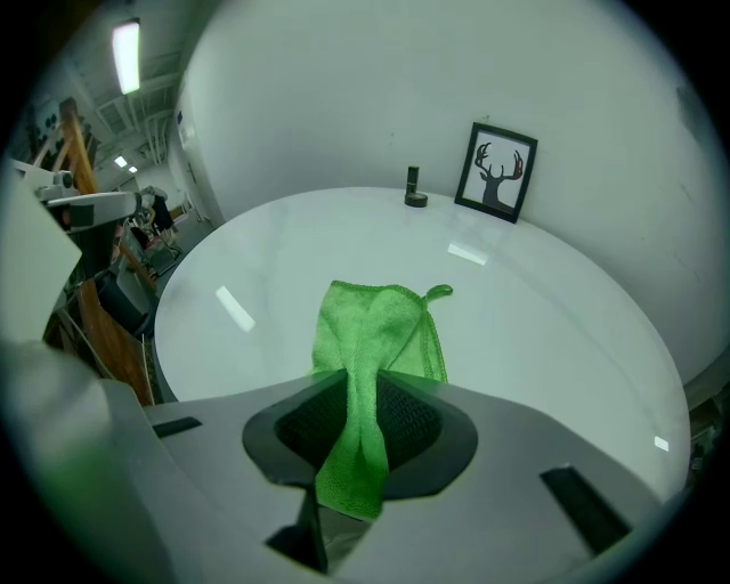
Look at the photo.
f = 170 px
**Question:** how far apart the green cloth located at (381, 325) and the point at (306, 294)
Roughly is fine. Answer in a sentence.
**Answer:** They're about 10 cm apart.

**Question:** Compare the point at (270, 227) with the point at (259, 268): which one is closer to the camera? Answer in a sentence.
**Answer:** I'd say the point at (259, 268).

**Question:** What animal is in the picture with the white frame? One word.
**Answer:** Deer (black frame)

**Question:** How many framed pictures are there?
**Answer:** There is one framed picture.

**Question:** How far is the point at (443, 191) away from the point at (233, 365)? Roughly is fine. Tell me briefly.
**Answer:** About 55 cm apart.

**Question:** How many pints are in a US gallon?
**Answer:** There are eight pints in a US gallon.

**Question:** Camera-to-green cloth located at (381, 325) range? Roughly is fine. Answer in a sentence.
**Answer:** That's 12 cm.

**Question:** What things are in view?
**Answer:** A cloth held in a gripper, a glossy white table, a framed picture, a small dark object with an upright part, and ceiling lights are in view.

